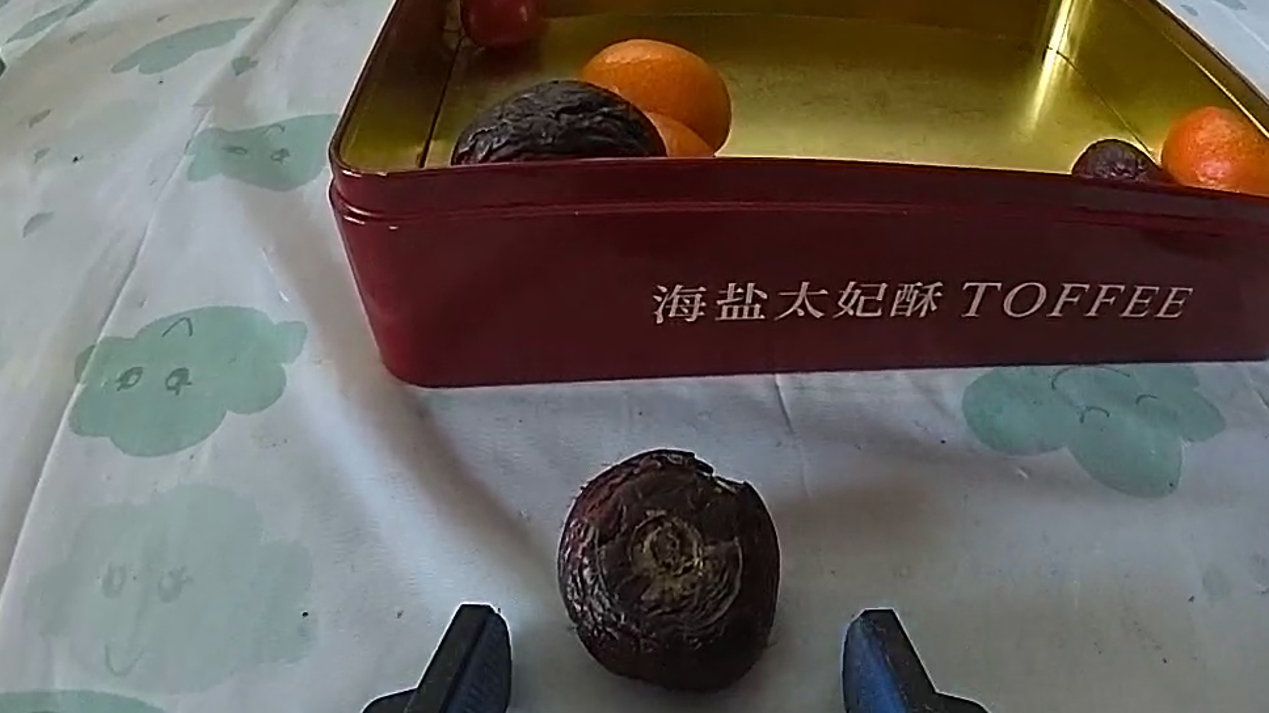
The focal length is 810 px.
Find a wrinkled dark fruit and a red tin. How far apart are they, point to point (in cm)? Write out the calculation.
Wrinkled dark fruit: at (670, 572), depth ≈ 11.6 cm
Red tin: at (840, 290), depth ≈ 15.0 cm
Difference across the image ≈ 5.7 cm
Depth difference = 15.0 − 11.6 = 3.4 cm
Total distance = √(difference across the image² + depth difference²) = √(5.7² + 3.4²) = 6.6 cm
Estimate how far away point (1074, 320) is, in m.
0.16
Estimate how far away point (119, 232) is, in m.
0.20
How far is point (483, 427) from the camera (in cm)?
15.6
